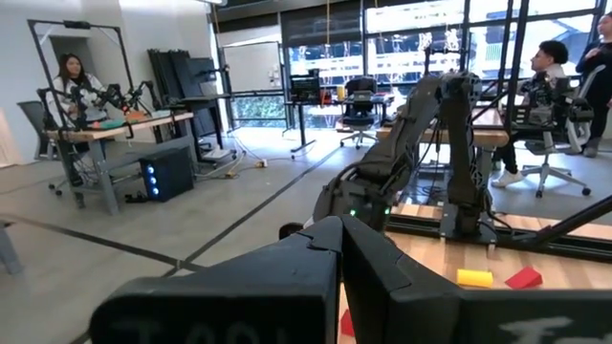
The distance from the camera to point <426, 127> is 0.53 m.
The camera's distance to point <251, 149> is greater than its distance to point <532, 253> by 4.21 m.
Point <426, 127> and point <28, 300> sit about 2.56 m from each other.
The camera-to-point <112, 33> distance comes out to 4.01 m.
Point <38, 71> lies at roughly 4.15 m from the camera.
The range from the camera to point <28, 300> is 1.93 m.
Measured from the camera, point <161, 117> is 3.24 m away.
